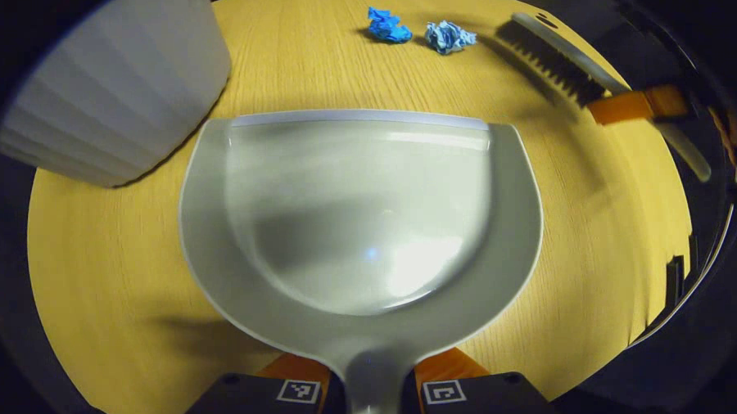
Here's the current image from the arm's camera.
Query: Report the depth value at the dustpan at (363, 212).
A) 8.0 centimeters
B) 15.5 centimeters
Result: B)
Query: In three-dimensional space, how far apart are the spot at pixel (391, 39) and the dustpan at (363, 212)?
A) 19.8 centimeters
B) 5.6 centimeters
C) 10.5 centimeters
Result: A)
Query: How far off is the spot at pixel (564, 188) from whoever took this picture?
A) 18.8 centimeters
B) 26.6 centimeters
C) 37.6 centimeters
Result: A)
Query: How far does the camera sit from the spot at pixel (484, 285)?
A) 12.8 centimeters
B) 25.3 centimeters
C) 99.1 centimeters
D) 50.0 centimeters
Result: A)
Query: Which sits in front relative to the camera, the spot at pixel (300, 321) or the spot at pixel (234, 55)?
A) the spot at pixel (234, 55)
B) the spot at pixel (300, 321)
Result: B)
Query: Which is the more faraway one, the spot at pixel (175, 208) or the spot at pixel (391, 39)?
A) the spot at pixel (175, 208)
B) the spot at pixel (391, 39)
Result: B)
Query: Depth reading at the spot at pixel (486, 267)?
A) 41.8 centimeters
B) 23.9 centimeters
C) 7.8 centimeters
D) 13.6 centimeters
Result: D)
